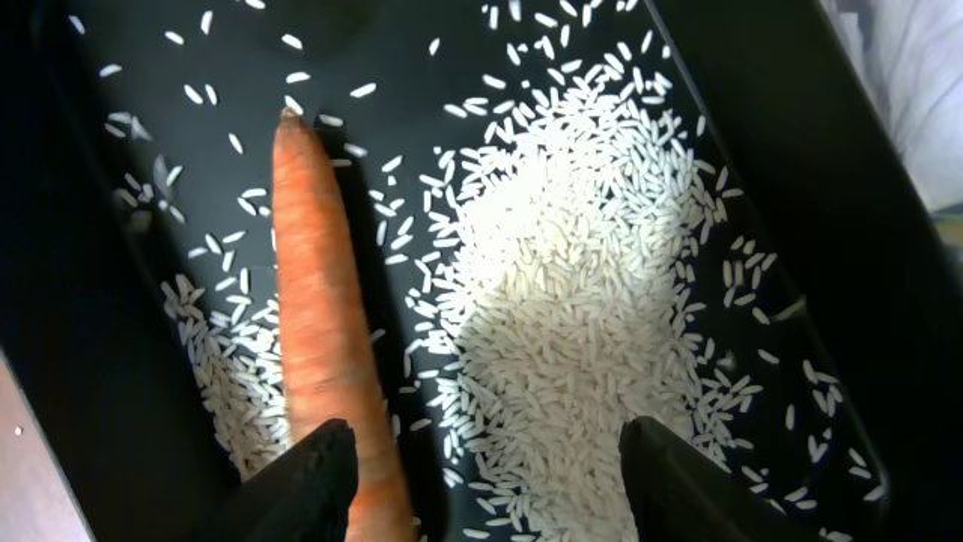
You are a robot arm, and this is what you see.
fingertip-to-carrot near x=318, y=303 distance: 2.0 in
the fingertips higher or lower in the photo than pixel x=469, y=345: lower
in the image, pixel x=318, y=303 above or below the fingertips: above
